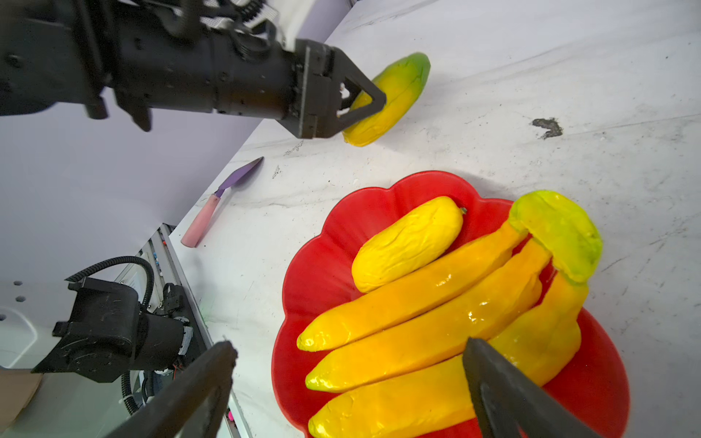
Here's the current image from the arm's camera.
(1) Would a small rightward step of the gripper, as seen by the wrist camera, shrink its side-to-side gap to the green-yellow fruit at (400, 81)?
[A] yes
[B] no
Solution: A
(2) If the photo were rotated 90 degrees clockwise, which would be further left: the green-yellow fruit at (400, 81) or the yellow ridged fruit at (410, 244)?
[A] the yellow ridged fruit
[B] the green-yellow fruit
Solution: A
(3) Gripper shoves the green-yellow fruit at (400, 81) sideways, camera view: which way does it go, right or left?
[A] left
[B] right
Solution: B
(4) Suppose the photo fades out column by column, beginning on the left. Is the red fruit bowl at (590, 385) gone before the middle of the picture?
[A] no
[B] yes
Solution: A
